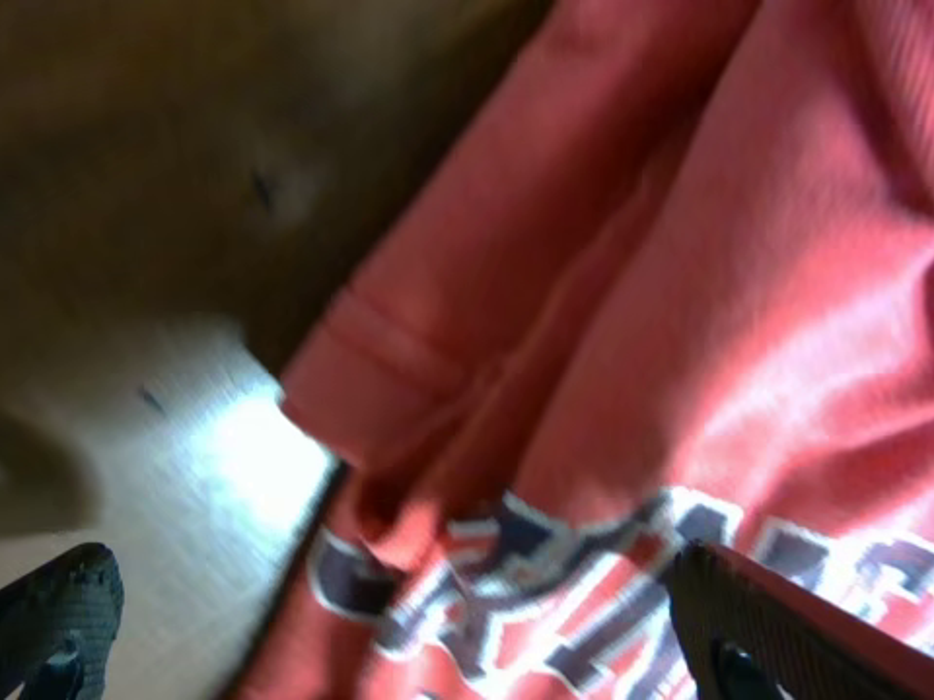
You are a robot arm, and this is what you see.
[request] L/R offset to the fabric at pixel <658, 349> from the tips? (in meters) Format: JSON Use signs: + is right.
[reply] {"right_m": 0.039}
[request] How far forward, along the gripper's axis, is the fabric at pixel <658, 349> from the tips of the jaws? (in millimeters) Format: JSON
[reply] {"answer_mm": 13}
